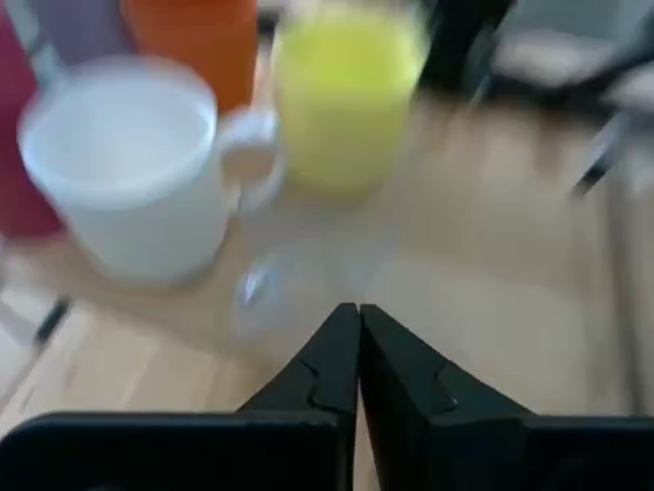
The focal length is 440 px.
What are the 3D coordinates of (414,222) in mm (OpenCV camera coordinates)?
(59, -15, 295)

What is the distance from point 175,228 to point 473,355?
177mm

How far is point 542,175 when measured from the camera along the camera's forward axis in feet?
1.06

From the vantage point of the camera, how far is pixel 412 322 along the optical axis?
0.26 meters

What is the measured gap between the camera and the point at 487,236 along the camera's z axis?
29.4 cm

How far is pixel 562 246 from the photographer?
0.967ft

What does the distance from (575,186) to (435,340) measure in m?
0.17

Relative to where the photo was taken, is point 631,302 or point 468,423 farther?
point 631,302

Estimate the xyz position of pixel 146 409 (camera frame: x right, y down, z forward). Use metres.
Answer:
(-0.148, 0.135, 0.358)

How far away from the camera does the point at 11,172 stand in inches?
8.73

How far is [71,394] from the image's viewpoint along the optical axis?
0.36 metres

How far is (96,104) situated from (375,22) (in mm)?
162

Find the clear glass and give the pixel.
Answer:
(309, 278)

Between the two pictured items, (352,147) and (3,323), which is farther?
(3,323)

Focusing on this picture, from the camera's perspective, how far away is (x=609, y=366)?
0.25 m

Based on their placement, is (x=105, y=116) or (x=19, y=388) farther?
(x=19, y=388)

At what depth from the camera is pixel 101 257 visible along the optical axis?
23.9 cm

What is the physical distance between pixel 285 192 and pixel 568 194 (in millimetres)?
203
